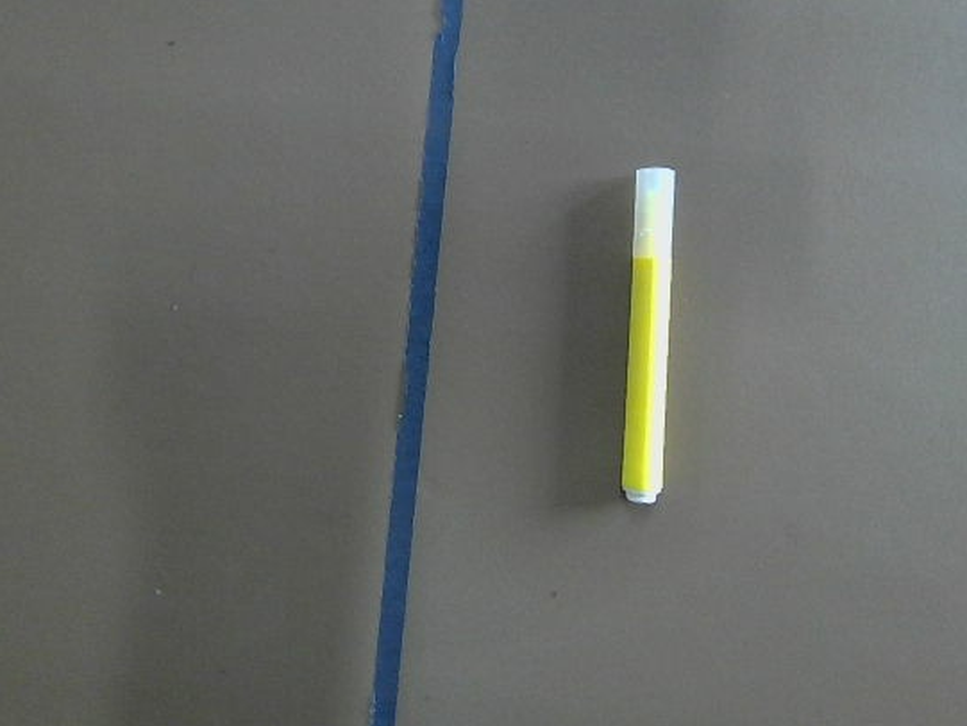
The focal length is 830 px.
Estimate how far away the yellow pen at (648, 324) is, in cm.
33.3
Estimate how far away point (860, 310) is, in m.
0.344
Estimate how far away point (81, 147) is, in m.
0.332
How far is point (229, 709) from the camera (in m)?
0.336
